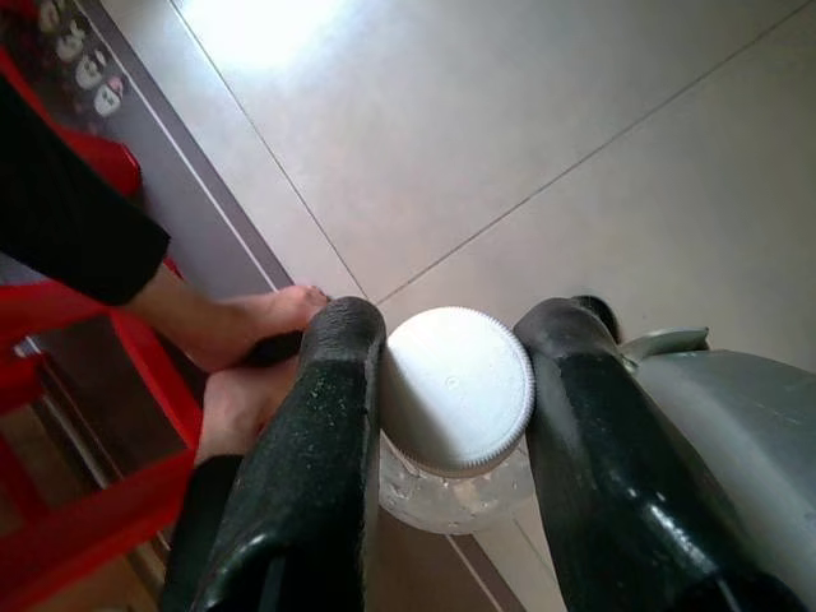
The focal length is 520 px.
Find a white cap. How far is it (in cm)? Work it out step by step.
Pixel: (457, 372)
Opposite edges: (456, 307), (456, 476)
Size in pixels = 476 - 307 = 169 px
True size: about 3.0 cm
Depth = focal length * true size / size in pixels = 520 * 3.0 / 169 = 9.2 cm
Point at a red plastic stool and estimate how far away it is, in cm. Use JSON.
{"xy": [52, 564], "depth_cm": 46.7}
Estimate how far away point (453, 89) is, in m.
0.62
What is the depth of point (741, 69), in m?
0.56
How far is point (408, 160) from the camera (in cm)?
64.5
